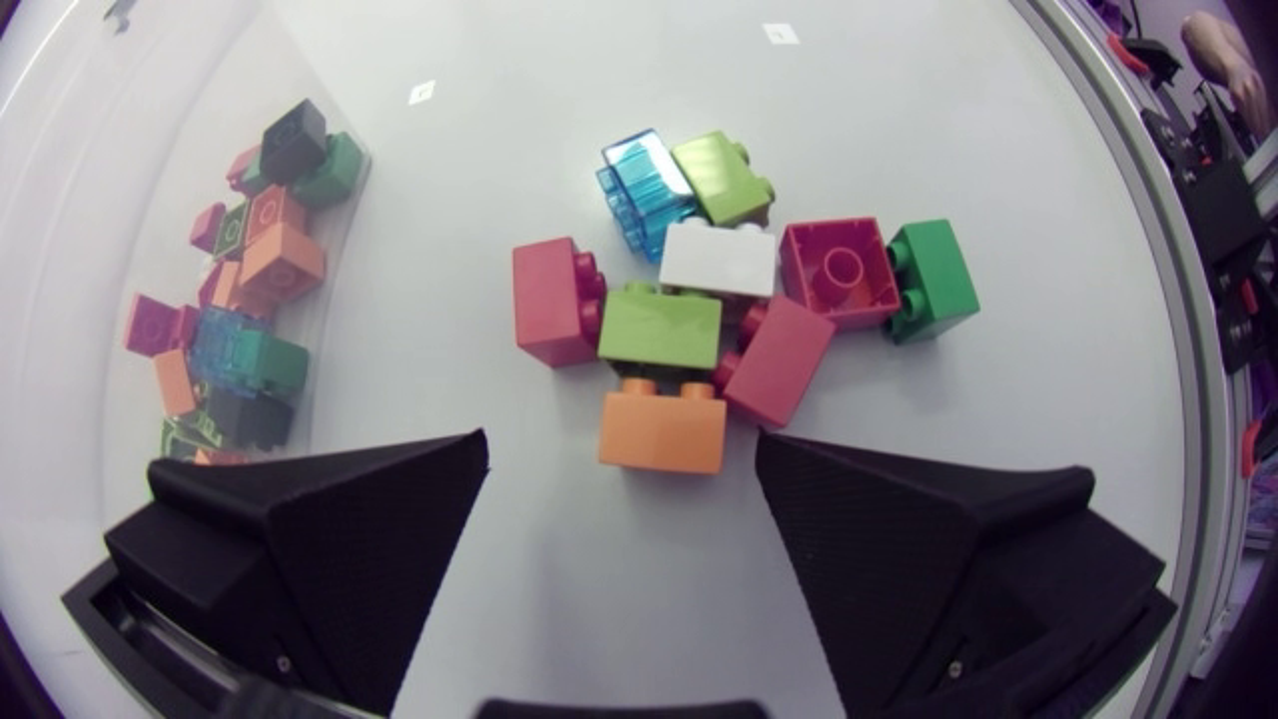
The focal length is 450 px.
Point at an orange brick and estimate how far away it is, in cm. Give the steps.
Location: (659, 424)
Edge pixels: (602, 421), (723, 432)
Size in pixels = √((723 - 602)² + (432 - 421)²) = 121 px
Actual size ≈ 3.1 cm
Distance = focal length × actual size / size in pixels = 450 × 3.1 / 121 = 11.5 cm
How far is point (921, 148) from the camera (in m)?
0.15
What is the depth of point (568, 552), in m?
0.14
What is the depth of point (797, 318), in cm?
11.5
